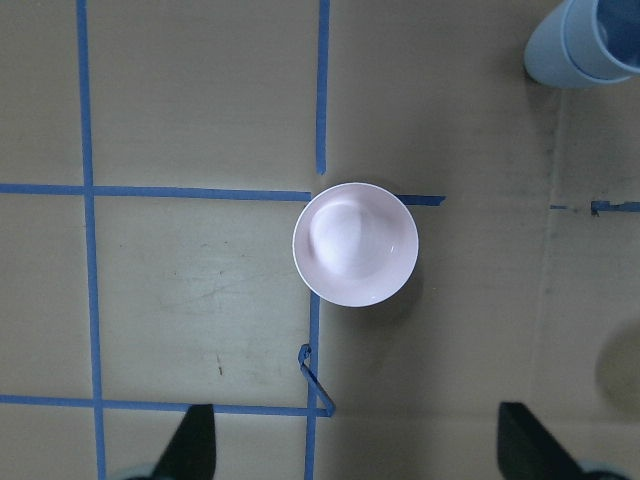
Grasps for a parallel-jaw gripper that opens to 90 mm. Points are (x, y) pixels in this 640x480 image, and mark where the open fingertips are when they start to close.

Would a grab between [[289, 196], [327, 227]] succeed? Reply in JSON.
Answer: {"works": true}

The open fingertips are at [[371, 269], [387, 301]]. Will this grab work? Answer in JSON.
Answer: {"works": true}

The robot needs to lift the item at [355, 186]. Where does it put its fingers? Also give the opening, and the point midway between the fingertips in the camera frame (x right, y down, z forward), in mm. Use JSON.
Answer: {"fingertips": [[377, 234], [421, 222]], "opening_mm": 46, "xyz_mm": [75, -11, 462]}

